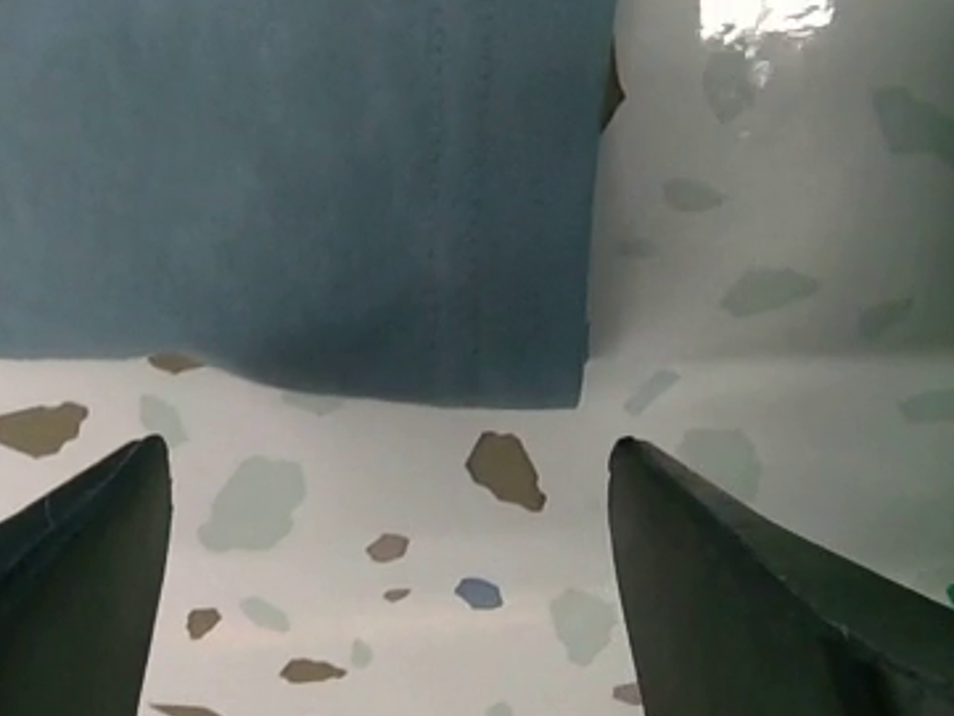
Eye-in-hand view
Give the along-axis distance from the fingertip plane to the blue cloth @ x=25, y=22.
Options: 1.9 centimeters | 6.6 centimeters | 4.3 centimeters | 2.8 centimeters
Answer: 4.3 centimeters
For the blue cloth, what's the left/right correction for the gripper?
Options: 5.0 centimeters to the left | 5.0 centimeters to the right
Answer: 5.0 centimeters to the left
